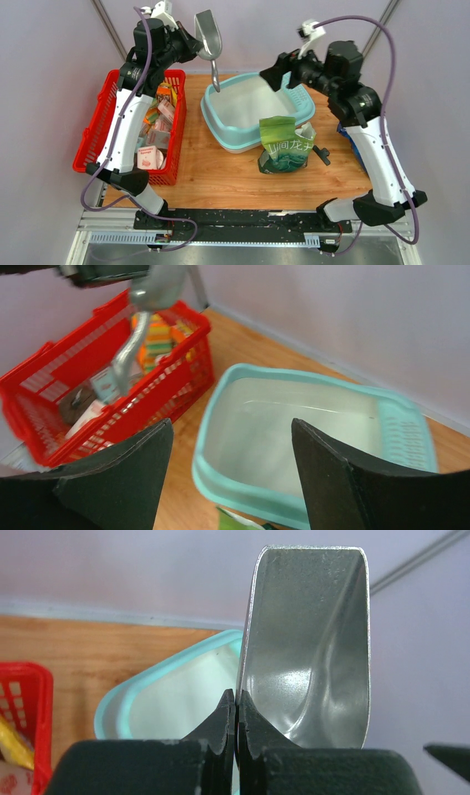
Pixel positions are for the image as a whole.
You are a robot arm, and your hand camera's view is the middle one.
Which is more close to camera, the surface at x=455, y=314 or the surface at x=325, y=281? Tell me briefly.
The surface at x=455, y=314, by the look of it.

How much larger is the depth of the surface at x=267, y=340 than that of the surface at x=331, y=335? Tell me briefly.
14.9cm farther.

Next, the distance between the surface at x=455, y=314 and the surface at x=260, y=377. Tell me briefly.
I'd say 38.5cm.

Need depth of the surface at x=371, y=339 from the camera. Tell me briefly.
It's 58.7cm away.

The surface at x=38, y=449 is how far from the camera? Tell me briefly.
Approximately 44.4cm.

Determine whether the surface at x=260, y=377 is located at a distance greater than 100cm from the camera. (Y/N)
N.

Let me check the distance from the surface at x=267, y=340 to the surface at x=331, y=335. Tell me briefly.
That's roughly 21.8cm.

